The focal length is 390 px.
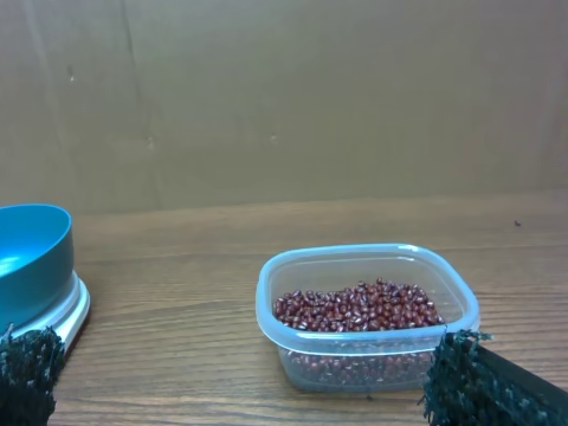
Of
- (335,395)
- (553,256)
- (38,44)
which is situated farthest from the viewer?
(38,44)

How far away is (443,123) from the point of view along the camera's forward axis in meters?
0.595

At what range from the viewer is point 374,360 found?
26.6 cm

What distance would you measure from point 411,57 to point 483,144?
0.181 m

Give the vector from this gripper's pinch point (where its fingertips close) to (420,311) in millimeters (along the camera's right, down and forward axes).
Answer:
(118, 45, 224)

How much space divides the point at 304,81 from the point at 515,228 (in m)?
0.345

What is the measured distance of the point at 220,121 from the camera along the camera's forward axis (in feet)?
1.892

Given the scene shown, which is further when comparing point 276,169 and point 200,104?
point 276,169

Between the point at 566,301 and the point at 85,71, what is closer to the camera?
the point at 566,301

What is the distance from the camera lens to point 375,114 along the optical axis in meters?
0.584

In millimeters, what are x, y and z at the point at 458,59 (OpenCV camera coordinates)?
(242, -214, 555)

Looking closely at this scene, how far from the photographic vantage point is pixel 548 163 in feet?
2.068

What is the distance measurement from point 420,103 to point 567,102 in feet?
0.688

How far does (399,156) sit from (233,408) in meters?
0.456

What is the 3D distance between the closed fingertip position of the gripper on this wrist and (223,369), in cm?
25.6

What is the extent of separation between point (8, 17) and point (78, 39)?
9.9 cm

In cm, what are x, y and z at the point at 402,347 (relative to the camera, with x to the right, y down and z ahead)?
(7.7, 8.7, 25.7)

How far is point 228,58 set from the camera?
538 mm

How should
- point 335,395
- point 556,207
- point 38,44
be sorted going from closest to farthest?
point 335,395
point 38,44
point 556,207

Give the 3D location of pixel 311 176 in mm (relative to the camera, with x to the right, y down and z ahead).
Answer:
(43, -58, 623)

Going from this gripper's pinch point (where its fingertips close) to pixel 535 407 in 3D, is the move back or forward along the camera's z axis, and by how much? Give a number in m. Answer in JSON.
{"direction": "back", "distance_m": 0.027}

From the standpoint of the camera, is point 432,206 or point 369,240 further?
point 432,206

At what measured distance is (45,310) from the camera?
0.332 metres

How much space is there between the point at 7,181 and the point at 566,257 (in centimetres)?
80.2

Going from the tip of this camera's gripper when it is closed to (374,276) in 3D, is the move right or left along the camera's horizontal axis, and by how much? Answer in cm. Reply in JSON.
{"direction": "right", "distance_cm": 9.1}

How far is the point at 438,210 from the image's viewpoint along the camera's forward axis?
0.588 meters

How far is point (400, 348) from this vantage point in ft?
0.843
